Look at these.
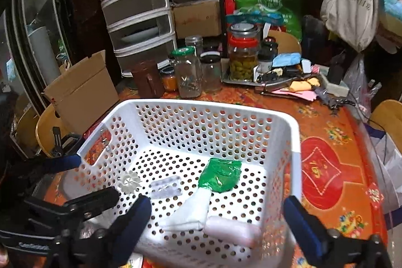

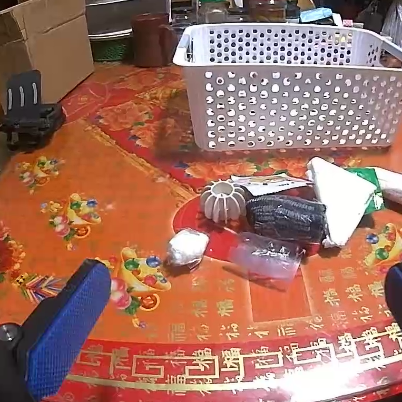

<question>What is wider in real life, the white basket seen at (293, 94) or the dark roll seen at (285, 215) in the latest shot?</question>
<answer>the white basket</answer>
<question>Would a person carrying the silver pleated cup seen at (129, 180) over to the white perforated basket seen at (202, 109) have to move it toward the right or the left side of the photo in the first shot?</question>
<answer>right</answer>
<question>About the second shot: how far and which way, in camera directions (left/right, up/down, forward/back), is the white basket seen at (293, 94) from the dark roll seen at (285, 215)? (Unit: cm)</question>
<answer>right 1.7 centimeters; up 11.7 centimeters; forward 7.4 centimeters</answer>
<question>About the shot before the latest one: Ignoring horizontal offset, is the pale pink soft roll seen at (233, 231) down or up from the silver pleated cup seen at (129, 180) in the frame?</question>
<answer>down</answer>
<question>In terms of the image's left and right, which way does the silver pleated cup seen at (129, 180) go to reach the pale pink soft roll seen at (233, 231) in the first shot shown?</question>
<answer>right</answer>
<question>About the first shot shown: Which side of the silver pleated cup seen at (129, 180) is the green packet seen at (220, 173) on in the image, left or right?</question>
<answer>right</answer>
